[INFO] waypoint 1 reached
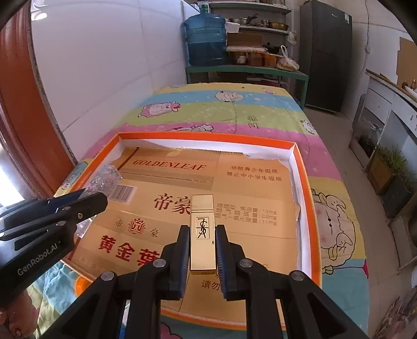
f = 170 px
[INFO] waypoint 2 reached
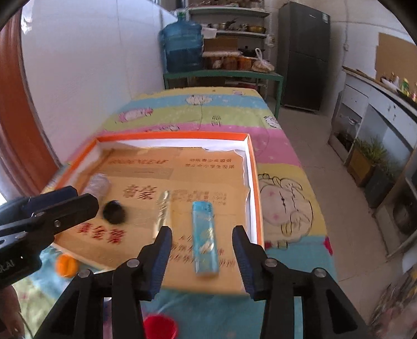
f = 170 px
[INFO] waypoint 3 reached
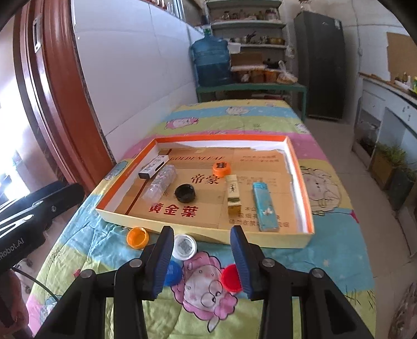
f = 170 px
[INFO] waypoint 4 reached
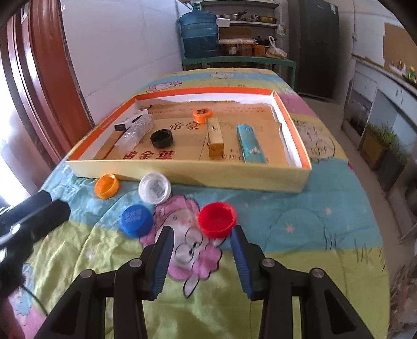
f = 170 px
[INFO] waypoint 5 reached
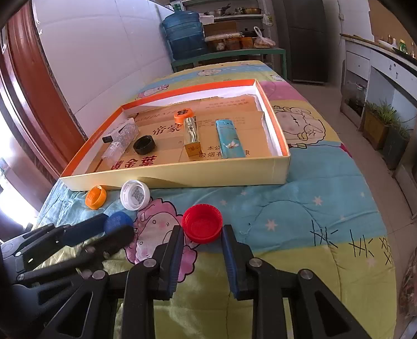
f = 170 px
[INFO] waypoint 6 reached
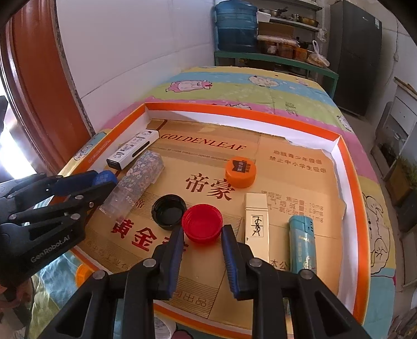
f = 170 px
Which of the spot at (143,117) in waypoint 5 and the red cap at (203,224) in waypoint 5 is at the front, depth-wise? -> the red cap at (203,224) in waypoint 5
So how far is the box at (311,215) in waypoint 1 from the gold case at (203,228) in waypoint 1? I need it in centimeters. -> 11.1 centimetres
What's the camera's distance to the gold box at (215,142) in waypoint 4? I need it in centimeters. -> 19.1 centimetres
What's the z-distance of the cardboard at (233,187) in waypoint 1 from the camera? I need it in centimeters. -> 20.8 centimetres
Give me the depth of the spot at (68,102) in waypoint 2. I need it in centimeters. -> 29.9 centimetres
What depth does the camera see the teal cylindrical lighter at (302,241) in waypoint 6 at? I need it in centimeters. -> 10.8 centimetres
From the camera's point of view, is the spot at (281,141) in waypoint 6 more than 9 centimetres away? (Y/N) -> Y
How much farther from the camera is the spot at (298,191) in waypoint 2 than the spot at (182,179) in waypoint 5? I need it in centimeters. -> 6.2 centimetres
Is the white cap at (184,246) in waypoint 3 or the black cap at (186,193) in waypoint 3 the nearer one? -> the white cap
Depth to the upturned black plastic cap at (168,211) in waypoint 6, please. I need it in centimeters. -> 14.5 centimetres
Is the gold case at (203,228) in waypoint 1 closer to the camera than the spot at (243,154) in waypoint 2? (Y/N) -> Y
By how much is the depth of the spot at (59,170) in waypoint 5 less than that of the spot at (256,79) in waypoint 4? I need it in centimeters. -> 17.2 centimetres
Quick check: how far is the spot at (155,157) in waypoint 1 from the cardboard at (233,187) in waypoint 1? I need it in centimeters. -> 13.6 centimetres
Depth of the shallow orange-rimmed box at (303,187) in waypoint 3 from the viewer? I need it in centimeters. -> 20.4 centimetres
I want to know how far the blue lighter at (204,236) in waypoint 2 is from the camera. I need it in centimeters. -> 15.8 centimetres
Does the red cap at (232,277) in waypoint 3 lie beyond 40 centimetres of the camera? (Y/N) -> N
